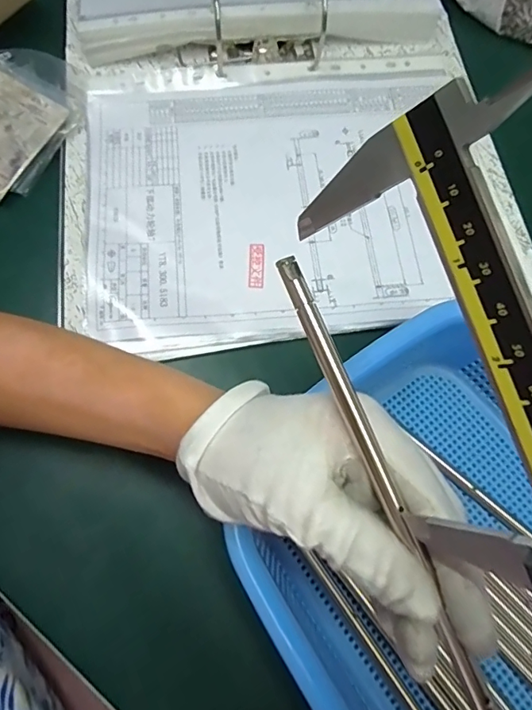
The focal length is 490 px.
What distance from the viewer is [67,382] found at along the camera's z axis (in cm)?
23.3

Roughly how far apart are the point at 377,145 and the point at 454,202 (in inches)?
1.05

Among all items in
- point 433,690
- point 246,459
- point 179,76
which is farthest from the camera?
point 179,76

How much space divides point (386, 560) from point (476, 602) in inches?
1.09

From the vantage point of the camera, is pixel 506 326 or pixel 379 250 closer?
pixel 506 326

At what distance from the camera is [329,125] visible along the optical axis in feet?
1.247

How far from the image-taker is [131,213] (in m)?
0.349

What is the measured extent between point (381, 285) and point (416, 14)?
0.243 metres

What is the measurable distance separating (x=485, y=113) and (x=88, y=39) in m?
0.379

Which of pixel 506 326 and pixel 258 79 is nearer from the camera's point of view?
pixel 506 326

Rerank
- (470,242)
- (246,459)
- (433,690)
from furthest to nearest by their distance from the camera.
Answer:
(433,690) > (246,459) > (470,242)

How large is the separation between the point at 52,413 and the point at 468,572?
0.192 metres

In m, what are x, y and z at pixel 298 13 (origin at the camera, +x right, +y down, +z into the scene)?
(0.027, -0.280, 0.373)

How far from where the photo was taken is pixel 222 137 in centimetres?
37.1

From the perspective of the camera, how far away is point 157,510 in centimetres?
33.1

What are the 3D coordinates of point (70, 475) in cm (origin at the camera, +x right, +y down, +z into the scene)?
(-13.0, 7.8, 32.9)

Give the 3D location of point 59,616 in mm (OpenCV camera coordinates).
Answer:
(-121, 151, 301)

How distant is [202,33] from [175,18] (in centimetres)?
2.5

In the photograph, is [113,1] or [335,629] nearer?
[335,629]

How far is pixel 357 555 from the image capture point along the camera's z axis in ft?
0.579

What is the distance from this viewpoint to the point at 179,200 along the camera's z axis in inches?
14.04

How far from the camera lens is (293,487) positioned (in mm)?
181

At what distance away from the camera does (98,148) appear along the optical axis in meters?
0.361
